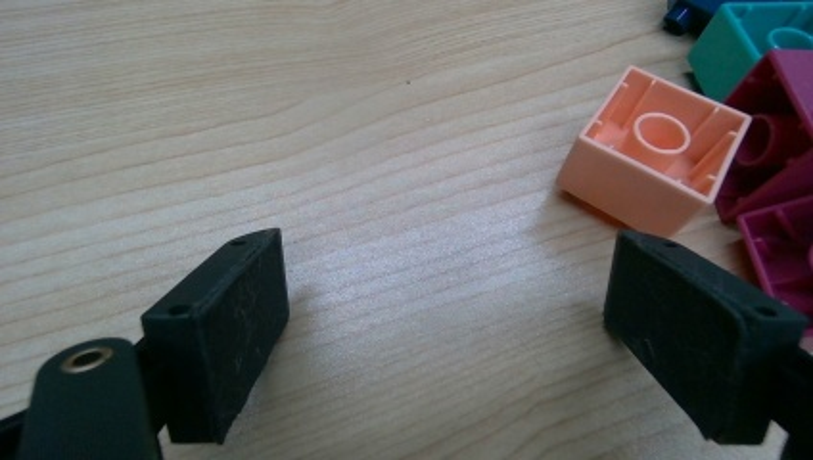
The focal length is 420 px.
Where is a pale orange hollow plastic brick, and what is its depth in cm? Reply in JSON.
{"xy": [650, 156], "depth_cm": 9.9}
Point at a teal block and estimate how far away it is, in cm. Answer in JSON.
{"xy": [752, 29], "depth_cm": 12.6}
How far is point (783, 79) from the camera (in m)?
0.10
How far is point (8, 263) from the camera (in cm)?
10.9
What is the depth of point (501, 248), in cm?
11.1
